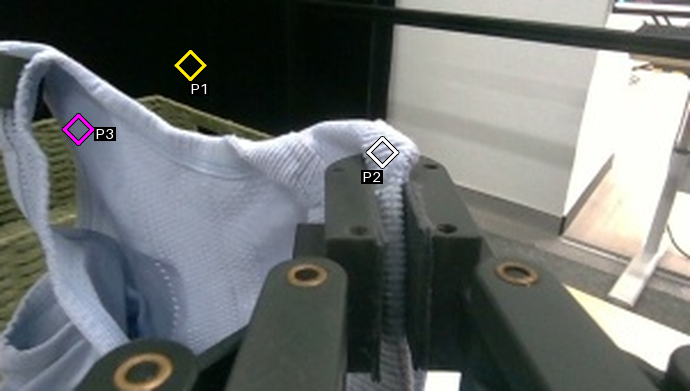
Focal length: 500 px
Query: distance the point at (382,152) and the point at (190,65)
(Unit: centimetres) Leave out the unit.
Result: 151.0
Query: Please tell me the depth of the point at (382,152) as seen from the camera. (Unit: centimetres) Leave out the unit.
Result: 11.6
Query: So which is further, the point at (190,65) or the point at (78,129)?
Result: point at (190,65)
